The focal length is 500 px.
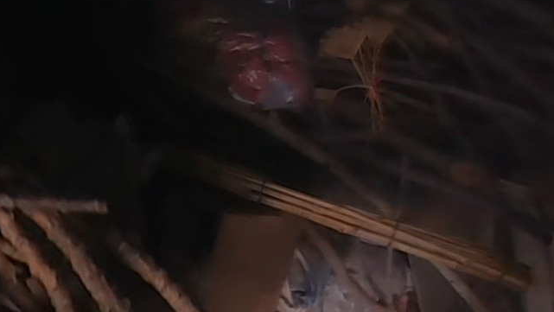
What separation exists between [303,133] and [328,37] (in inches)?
8.18

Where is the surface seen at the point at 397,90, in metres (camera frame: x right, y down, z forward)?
(0.253, -0.140, 1.071)

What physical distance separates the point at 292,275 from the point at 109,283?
2.065ft

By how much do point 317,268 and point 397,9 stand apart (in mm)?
561

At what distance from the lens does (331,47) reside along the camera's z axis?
103.7 cm

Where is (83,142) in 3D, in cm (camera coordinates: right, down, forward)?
(-27.0, -2.0, 68.6)

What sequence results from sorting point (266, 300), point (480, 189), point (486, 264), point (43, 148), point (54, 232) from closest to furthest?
point (54, 232) → point (43, 148) → point (486, 264) → point (266, 300) → point (480, 189)

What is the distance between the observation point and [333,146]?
1116 mm

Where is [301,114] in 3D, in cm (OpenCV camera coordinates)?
(5.0, -9.0, 107.8)

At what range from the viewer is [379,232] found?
0.770 m

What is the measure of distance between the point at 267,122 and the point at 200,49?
0.204 metres

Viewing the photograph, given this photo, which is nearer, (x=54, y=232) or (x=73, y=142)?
(x=54, y=232)

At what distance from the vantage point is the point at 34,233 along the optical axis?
1.120 feet

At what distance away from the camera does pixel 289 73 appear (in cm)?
96.3

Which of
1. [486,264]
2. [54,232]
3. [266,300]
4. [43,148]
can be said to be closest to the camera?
[54,232]

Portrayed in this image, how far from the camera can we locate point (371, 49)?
1.067m

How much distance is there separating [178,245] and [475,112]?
70.8 cm

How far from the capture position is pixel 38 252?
0.337 meters

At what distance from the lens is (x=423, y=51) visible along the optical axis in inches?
43.24

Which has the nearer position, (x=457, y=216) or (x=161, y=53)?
(x=161, y=53)

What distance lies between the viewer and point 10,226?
1.076 ft

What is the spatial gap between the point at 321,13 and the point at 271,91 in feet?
1.310

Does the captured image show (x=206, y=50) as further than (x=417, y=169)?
No
